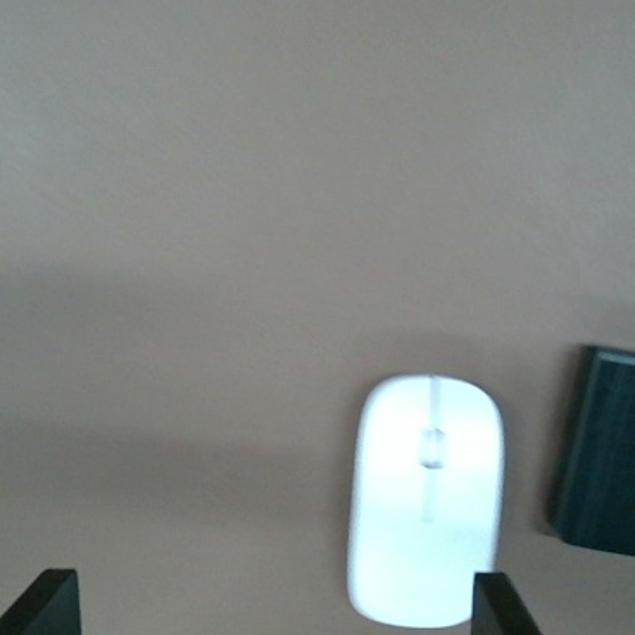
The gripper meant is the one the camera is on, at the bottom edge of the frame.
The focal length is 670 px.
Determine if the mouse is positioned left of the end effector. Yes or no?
No
